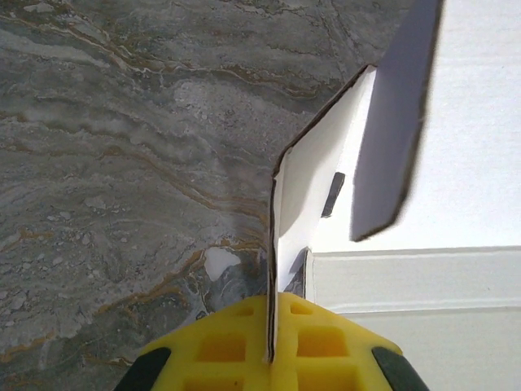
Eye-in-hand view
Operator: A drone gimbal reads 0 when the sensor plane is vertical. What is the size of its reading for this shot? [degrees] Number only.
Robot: 58
